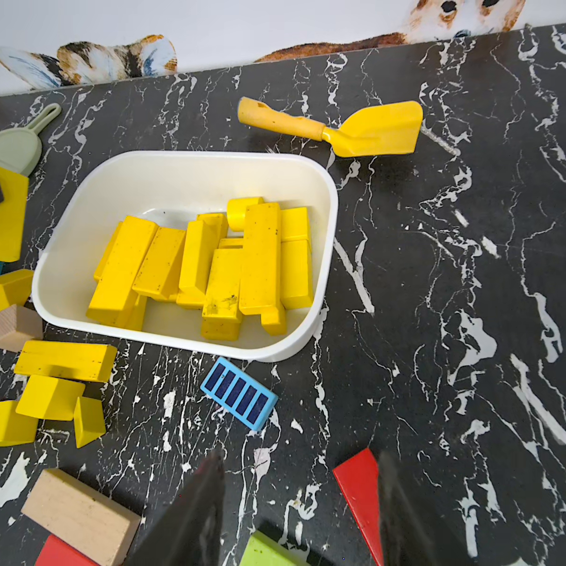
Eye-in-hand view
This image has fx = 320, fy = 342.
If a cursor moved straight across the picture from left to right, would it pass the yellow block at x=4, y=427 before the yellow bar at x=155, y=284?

Yes

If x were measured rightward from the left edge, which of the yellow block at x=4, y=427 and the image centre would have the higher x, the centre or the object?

The centre

